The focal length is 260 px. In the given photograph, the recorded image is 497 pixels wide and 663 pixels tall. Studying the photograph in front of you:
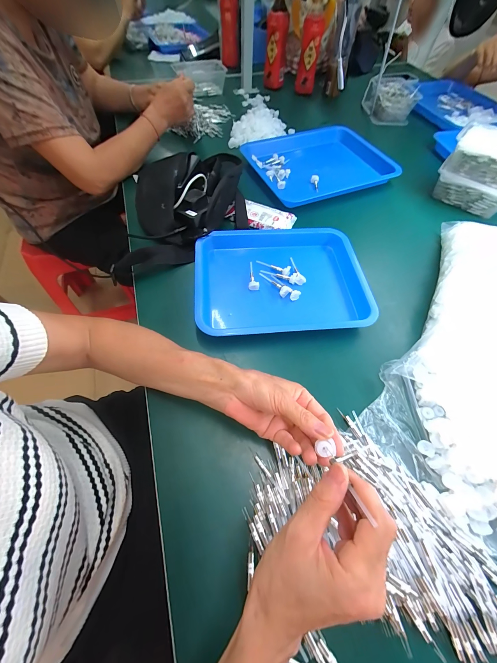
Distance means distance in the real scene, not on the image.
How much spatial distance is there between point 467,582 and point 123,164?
0.838 meters

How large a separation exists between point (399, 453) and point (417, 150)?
3.091 ft

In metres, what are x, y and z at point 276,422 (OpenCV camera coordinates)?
(0.031, 0.103, 0.290)

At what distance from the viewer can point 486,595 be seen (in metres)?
0.253

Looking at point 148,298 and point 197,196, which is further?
point 197,196

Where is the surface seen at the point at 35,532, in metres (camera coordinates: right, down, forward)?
(-0.191, 0.180, 0.229)

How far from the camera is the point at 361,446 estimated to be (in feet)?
1.021

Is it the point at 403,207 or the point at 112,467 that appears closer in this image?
the point at 112,467

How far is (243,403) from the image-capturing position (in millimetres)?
276

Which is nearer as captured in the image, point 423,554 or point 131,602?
point 423,554

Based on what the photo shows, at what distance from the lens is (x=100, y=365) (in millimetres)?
336

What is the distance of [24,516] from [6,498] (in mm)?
26

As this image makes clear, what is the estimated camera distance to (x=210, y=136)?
724mm

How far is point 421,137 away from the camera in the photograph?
0.813 meters

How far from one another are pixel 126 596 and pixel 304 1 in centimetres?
169.1

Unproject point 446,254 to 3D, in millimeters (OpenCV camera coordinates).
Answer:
(352, -136, 457)

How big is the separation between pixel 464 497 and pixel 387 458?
3.26 inches

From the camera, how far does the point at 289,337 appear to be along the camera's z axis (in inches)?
15.32

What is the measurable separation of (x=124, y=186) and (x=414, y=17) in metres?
2.106

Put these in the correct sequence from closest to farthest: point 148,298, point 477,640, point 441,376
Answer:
1. point 477,640
2. point 441,376
3. point 148,298

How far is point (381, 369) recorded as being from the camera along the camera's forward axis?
0.363m

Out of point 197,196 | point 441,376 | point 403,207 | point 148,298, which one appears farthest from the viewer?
point 403,207

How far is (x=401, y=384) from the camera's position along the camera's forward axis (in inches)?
14.45
